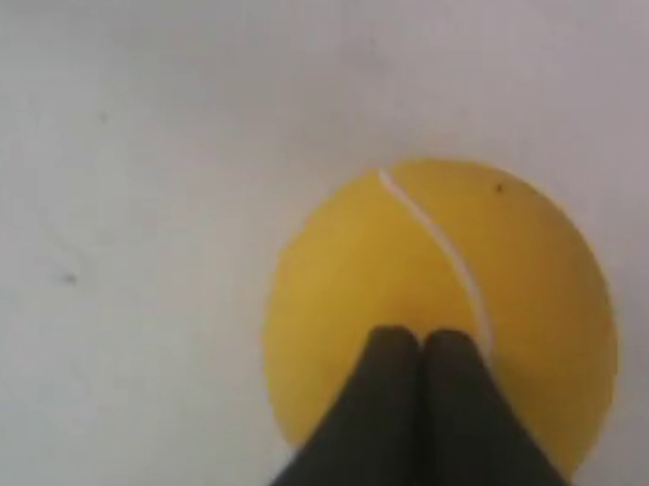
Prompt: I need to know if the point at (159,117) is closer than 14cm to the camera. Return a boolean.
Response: False

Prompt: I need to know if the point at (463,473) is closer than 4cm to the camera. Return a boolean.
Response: False

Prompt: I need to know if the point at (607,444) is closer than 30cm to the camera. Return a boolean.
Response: True

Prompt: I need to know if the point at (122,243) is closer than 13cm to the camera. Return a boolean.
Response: False

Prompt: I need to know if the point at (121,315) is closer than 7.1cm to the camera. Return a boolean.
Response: False

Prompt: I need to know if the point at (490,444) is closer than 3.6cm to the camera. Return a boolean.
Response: False

